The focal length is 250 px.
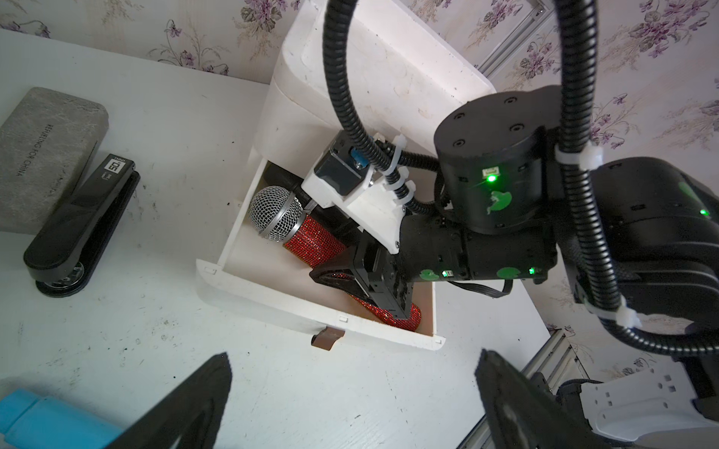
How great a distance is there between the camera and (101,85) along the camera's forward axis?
0.351m

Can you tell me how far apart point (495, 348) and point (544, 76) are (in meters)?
0.680

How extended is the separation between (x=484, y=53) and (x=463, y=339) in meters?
0.738

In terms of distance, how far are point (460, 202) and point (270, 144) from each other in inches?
7.12

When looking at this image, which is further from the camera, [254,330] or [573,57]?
[254,330]

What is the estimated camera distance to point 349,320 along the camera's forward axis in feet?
0.731

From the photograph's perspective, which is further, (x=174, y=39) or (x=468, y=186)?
(x=174, y=39)

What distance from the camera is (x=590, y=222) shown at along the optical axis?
122 millimetres

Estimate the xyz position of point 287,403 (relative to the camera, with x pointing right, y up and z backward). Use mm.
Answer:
(-89, -206, -316)

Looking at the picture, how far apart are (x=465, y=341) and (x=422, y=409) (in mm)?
167

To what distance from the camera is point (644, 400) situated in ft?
1.130

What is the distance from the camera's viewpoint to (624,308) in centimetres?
14.0

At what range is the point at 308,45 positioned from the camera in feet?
0.690

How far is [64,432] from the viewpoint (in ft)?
0.670

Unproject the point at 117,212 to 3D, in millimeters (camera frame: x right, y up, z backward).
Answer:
(-285, 13, -297)

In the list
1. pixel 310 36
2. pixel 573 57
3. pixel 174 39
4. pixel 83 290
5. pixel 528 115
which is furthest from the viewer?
pixel 174 39

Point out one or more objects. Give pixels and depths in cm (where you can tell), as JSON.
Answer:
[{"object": "open drawer", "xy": [273, 295], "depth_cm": 20.4}, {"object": "stapler", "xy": [83, 229], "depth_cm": 24.1}, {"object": "microphone", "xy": [307, 240], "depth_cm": 25.6}, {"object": "case", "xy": [41, 154]}]

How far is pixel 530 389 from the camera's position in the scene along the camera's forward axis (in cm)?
7.3
